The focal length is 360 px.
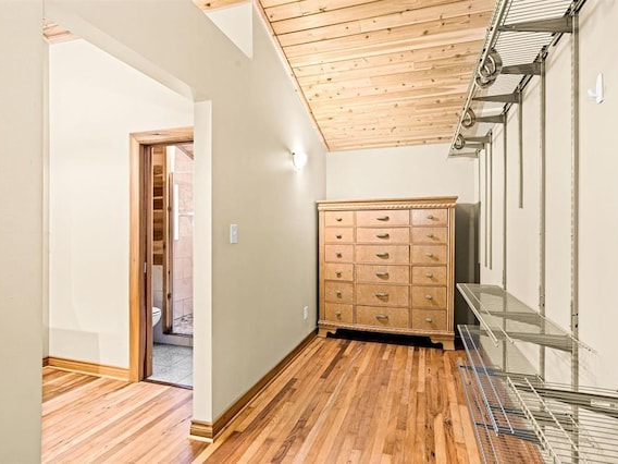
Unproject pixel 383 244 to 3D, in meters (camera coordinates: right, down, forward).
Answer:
(0.78, 0.13, 3.72)

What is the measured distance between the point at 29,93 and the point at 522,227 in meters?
2.33

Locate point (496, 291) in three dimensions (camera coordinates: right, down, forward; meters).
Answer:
(1.31, 0.41, 2.46)

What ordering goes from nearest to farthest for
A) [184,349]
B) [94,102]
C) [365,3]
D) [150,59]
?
[150,59] → [365,3] → [94,102] → [184,349]

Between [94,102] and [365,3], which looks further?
[94,102]

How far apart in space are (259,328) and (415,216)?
193 cm

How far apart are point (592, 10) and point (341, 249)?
292 cm

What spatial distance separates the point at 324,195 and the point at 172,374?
256 cm

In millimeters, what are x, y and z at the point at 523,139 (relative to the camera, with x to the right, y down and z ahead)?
(1215, -519, 1984)

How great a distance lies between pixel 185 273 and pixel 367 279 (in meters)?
2.24

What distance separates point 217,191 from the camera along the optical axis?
210 cm

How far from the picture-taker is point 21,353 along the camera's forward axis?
45.6 inches

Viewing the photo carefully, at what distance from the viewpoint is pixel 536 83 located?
178 cm

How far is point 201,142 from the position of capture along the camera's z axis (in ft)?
6.74

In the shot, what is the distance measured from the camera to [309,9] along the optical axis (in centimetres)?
256

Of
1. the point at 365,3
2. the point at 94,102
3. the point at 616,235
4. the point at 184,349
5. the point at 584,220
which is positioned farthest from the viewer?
the point at 184,349

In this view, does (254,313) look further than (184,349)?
No

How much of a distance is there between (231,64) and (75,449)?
240 cm

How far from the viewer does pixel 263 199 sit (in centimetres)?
273

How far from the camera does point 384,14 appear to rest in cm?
252

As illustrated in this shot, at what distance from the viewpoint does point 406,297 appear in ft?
11.9

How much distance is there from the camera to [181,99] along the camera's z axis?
2707 mm

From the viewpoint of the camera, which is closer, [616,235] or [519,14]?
[616,235]
